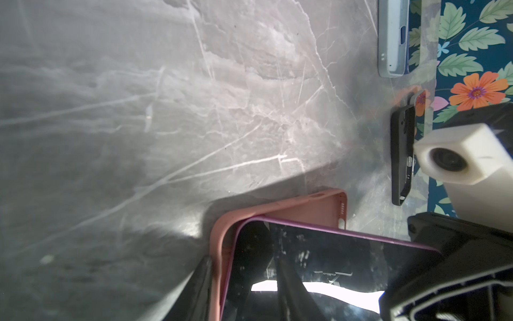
If the image is split into two equal columns numbered 0 and 1 from the left, which holds the black case at pixel column 401, row 166, column 0 or column 1? column 1
Would the black case at pixel column 401, row 166 get closer to the centre if the camera's view shifted right? yes
